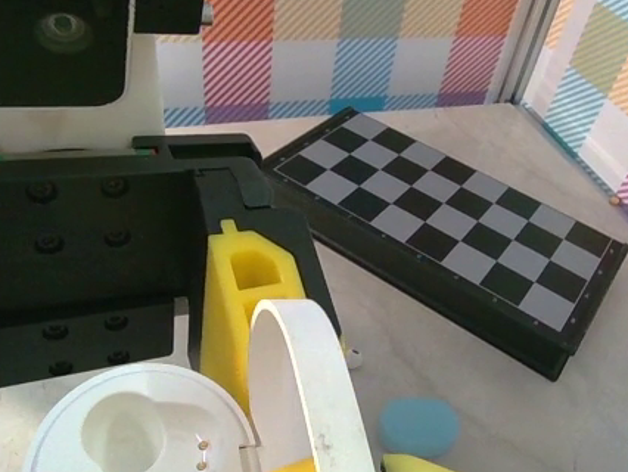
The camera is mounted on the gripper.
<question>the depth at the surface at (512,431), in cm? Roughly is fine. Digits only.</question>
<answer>45</answer>
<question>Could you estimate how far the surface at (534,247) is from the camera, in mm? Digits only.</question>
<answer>557</answer>
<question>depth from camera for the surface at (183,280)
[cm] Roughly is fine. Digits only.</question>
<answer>17</answer>
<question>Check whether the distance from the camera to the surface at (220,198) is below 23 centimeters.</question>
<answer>Yep</answer>
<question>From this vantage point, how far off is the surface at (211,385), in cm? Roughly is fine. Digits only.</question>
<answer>11</answer>
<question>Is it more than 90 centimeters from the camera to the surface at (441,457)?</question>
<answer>Nope</answer>
